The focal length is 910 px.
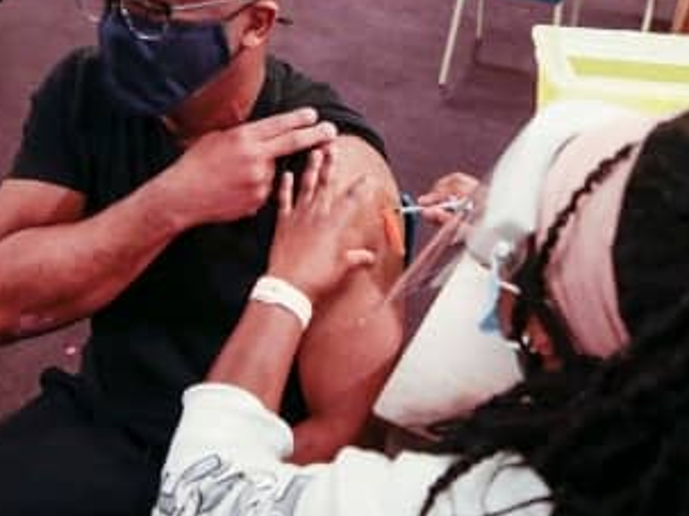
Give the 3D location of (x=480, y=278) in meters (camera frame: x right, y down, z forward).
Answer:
(0.17, 0.03, 1.15)

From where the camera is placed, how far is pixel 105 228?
126 cm

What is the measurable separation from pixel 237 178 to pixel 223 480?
1.65ft

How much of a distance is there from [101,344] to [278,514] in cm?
72

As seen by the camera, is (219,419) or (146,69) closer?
(219,419)

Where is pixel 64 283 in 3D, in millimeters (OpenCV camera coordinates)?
(-380, 35, 1292)

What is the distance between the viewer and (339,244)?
1.21 meters

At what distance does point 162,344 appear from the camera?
1384mm

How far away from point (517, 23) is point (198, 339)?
3.41 metres

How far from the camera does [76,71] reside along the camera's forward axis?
4.55 feet

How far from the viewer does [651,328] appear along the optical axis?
0.61 meters

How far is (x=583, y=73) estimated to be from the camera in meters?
1.48

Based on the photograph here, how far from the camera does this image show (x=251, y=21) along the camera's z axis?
1.31 m

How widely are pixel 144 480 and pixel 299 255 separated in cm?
41

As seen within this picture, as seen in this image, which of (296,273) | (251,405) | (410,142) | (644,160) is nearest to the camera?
(644,160)

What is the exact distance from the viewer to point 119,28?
1283 millimetres

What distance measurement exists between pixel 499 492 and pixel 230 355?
0.42 m

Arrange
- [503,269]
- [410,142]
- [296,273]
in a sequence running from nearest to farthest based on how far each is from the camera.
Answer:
[503,269]
[296,273]
[410,142]

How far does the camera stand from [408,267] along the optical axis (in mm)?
1319

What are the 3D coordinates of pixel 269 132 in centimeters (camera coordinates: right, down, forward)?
(-10, -17, 127)

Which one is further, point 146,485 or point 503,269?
point 146,485

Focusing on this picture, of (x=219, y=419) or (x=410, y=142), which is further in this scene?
(x=410, y=142)

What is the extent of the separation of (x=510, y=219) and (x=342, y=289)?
488 mm
